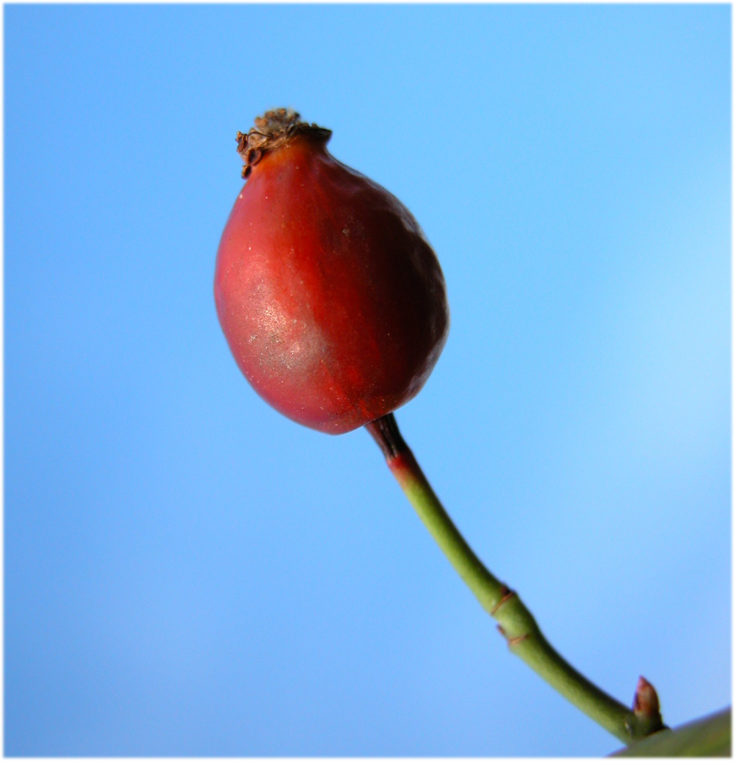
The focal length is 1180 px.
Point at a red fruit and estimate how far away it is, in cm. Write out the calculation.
Position in the image: (326, 282)
Edge pixels: (269, 113), (369, 422)
Size in the image = sqrt((369 - 269)^2 + (422 - 113)^2) = 325 px
True size ≈ 2.0 cm
Distance from the camera = focal length * true size / size in the image = 1180 * 2.0 / 325 = 7.3 cm
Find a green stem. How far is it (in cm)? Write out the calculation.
Position in the image: (504, 597)
Edge pixels: (368, 425), (628, 743)
Size in the image = sqrt((628 - 368)^2 + (743 - 425)^2) = 411 px
True size ≈ 2.5 cm
Distance from the camera = focal length * true size / size in the image = 1180 * 2.5 / 411 = 7.2 cm
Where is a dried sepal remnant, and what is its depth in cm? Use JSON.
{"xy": [273, 135], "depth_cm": 7.6}
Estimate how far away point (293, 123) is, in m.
0.08
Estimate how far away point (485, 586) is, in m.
0.07
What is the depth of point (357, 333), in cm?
7.0
